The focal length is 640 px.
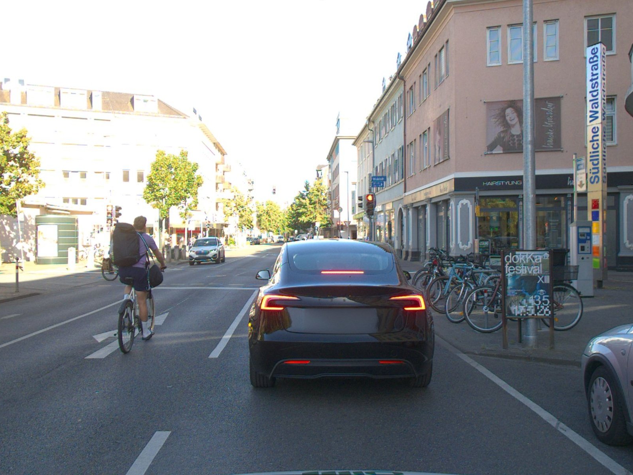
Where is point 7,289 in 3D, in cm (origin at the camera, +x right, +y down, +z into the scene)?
(-957, 155, 1986)

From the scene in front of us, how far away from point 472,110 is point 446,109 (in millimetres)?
2033

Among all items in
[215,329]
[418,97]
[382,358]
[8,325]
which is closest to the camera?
[382,358]

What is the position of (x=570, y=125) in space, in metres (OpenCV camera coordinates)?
(10.34, -4.33, 25.92)

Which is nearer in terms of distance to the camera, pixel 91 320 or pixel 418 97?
pixel 91 320

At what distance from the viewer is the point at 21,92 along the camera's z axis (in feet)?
254

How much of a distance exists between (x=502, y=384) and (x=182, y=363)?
12.3 feet

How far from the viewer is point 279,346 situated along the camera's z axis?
226 inches

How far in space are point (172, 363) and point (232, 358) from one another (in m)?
0.77

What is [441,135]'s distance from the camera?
29.9 m

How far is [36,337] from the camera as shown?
32.8ft

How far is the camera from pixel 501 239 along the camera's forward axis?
106ft

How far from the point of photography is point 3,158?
1271 inches

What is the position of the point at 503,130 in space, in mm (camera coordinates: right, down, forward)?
(7834, -4258, 26741)

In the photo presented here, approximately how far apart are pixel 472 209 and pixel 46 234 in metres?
23.7

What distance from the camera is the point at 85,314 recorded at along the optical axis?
1326 cm

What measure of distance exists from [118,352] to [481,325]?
19.0 feet

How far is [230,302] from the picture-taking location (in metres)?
14.8

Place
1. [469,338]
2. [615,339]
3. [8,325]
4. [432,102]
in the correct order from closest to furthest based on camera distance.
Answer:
1. [615,339]
2. [469,338]
3. [8,325]
4. [432,102]

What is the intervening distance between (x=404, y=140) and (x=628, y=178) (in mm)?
16274

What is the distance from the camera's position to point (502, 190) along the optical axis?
1054 inches

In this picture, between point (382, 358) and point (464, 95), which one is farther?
point (464, 95)

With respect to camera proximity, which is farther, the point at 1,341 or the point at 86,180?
the point at 86,180
